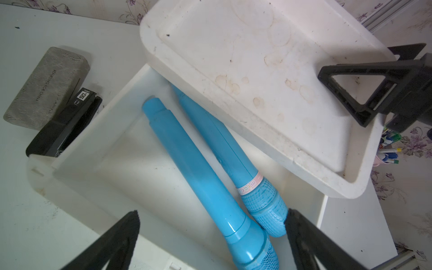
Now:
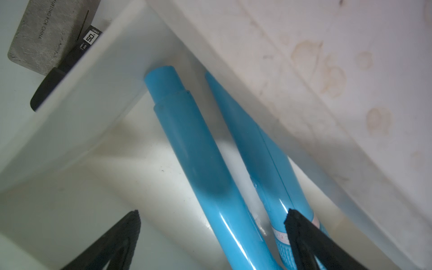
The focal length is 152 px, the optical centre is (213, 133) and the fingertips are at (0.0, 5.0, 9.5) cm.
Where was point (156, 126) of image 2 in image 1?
[151, 135]
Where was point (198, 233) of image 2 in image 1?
[189, 213]
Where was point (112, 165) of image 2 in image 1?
[118, 170]
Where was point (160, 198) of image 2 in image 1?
[156, 190]
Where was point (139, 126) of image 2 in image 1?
[138, 137]
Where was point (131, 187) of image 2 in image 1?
[133, 185]
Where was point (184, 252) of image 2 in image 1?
[180, 231]
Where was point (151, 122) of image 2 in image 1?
[147, 133]
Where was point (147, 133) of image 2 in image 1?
[144, 142]
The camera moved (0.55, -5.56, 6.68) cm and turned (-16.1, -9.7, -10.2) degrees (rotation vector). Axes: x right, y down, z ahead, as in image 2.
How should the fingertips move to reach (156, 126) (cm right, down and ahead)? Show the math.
In image 1: (151, 135)
Lens distortion: small
Without the rotation = (151, 135) rotated by (16.1, 9.7, 10.2) degrees = (182, 84)
Disparity in y = 84 - 126 = -42 px
Pixels from centre = 84 - 133 = -49 px
Depth = (focal length * move down - pixels from centre * move ahead) / disparity = (152 * (-5.56) - (-49) * 6.68) / (-42) = (-845.12 - (-327.32)) / (-42) = -517.8 / (-42) = 12.3 cm
Right of the camera = (x - centre x) * depth / focal length = (156 - 213) * 12.3 / 152 = -4.6 cm
Down from the camera = (y - centre y) * depth / focal length = (126 - 133) * 12.3 / 152 = -0.6 cm
Offset = (right, down, depth) - fingertips = (-4.6, -0.6, 12.3) - (0.0, 5.0, 9.5) = (-4.6, -5.6, 2.8) cm
Between the fingers? no
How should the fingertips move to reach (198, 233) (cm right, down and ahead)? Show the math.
In image 1: (189, 213)
Lens distortion: small
Without the rotation = (189, 213) rotated by (16.1, 9.7, 10.2) degrees = (207, 161)
Disparity in y = 161 - 233 = -72 px
Pixels from centre = 161 - 133 = 28 px
Depth = (focal length * move down - pixels from centre * move ahead) / disparity = (152 * (-5.56) - 28 * 6.68) / (-72) = (-845.12 - 187.04) / (-72) = -1032.16 / (-72) = 14.3 cm
Right of the camera: about -1.4 cm
Down from the camera: about 8.9 cm
Offset = (right, down, depth) - fingertips = (-1.4, 8.9, 14.3) - (0.0, 5.0, 9.5) = (-1.4, 3.9, 4.8) cm
Between the fingers? no
